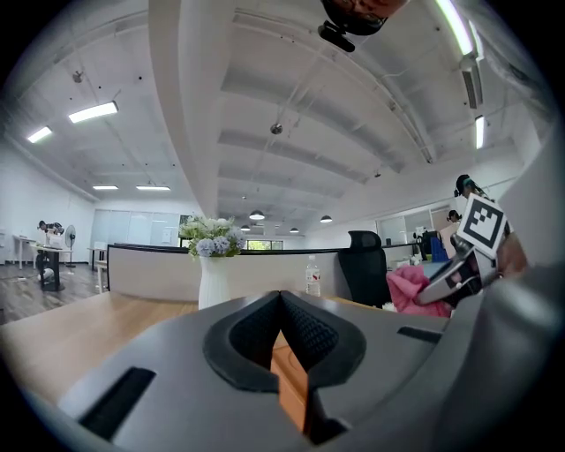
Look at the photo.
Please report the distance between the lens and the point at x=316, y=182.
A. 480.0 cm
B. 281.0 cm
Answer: A.
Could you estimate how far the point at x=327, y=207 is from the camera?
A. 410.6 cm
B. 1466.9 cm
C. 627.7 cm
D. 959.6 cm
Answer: C.
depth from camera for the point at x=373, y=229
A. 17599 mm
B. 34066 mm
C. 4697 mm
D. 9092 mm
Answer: C.
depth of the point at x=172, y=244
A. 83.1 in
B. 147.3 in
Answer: B.
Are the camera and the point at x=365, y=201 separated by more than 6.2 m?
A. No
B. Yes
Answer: A.
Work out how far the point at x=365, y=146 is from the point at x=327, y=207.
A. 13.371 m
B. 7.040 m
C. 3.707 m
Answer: C.
